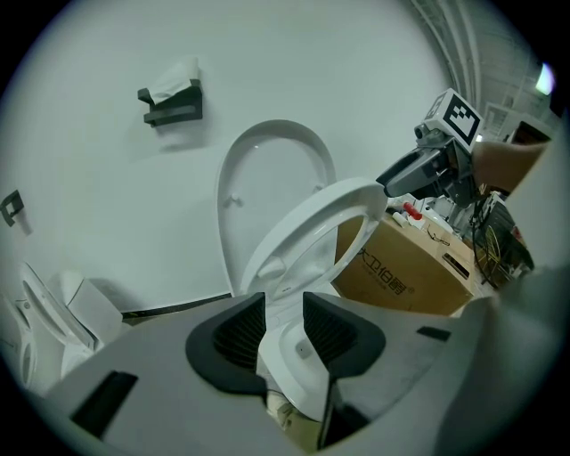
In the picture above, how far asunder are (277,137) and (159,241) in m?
0.61

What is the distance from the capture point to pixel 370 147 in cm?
62.9

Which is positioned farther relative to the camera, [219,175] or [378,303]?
[378,303]

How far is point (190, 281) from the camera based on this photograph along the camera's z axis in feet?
2.11

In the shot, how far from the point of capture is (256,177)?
1.003 feet

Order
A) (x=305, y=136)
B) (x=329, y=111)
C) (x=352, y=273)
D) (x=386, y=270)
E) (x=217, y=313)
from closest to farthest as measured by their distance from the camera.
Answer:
(x=217, y=313) < (x=305, y=136) < (x=329, y=111) < (x=386, y=270) < (x=352, y=273)

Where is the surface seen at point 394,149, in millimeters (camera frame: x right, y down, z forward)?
(786, -570, 713)

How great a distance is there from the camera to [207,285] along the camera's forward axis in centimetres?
71.0

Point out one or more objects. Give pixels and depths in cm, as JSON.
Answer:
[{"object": "cardboard box", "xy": [405, 271], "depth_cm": 49.9}]

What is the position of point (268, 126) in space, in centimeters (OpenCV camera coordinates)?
(-3.5, -23.0, 25.8)

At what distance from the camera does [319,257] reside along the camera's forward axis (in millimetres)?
517

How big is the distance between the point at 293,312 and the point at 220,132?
661mm

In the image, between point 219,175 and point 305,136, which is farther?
point 305,136

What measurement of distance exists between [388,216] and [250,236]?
75.6 cm

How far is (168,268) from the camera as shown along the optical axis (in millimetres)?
541

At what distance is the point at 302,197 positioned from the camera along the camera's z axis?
39.3 cm

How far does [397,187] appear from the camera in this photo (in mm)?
150

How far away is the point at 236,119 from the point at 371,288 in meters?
1.05
